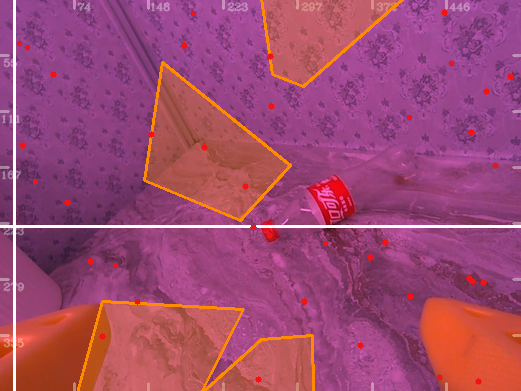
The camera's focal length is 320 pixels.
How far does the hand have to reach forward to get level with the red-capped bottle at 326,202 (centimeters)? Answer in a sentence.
Looking down the gripper's axis, the fingertips are behind the red-capped bottle at 326,202 by 30.8 cm.
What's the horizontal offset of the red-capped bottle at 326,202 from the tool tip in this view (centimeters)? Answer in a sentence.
For the fingers to line up with the red-capped bottle at 326,202, the hand should shift 8.5 cm right.
